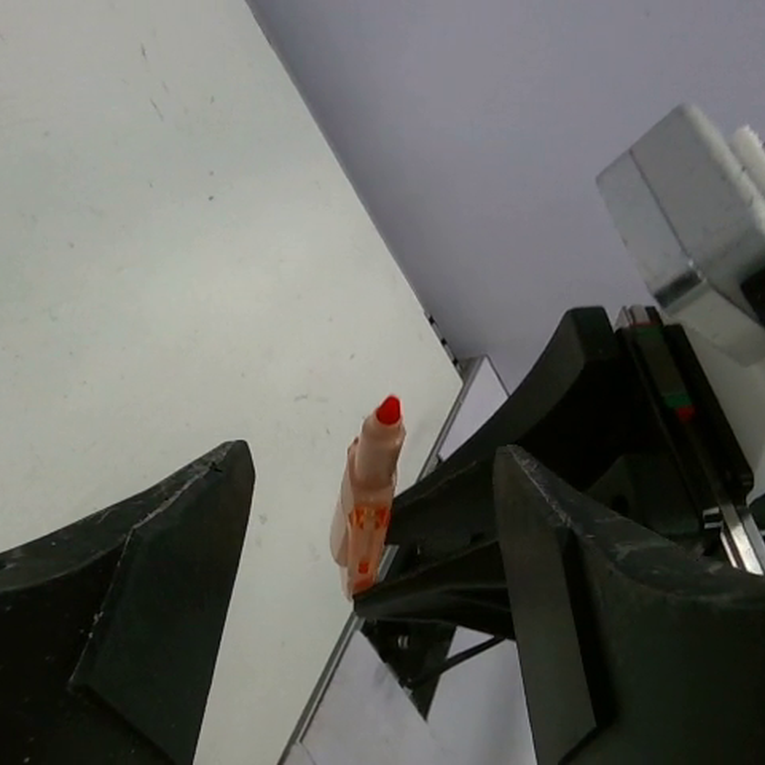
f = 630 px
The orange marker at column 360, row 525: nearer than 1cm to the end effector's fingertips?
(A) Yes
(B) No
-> (B) No
